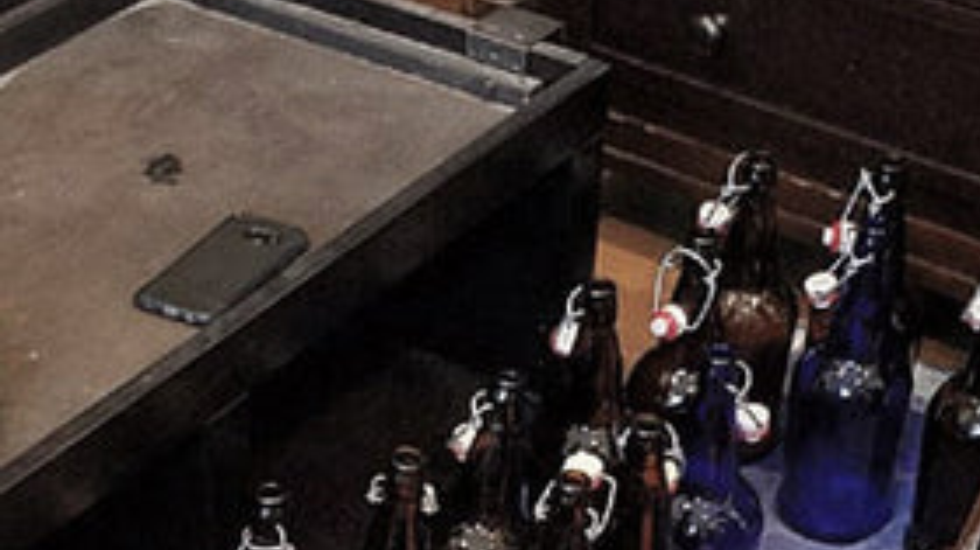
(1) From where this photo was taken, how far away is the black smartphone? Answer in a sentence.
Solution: It's 2.31 m away.
